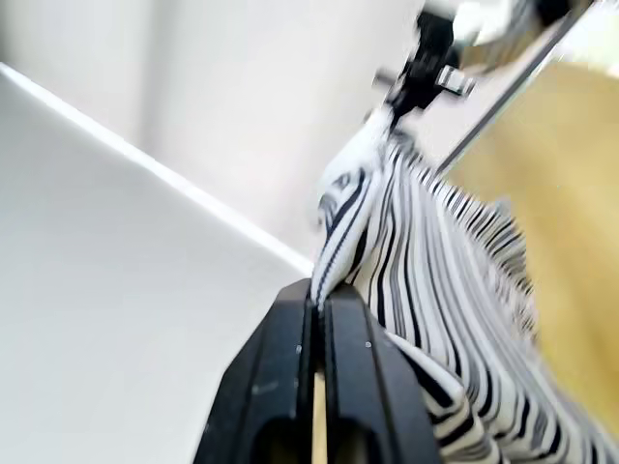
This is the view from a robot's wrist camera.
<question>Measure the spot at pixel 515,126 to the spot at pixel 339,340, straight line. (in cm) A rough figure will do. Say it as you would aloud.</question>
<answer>eighty-eight centimetres</answer>
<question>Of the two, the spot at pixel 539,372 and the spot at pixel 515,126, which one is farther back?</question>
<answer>the spot at pixel 515,126</answer>
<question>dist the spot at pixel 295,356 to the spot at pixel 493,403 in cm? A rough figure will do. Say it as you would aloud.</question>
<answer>nine centimetres</answer>
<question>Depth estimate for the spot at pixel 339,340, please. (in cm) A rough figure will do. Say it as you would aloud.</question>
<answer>six centimetres</answer>
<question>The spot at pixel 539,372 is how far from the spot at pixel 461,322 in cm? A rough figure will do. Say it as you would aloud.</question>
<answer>four centimetres</answer>
